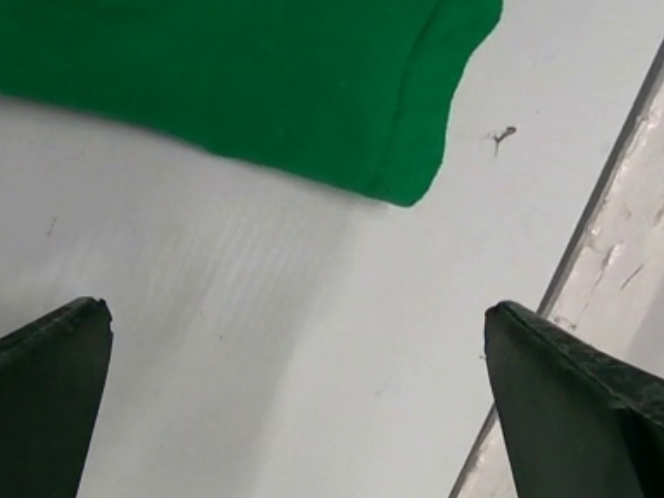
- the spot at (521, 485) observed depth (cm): 12.9
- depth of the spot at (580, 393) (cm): 9.7
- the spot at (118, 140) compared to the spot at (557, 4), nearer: spot at (118, 140)
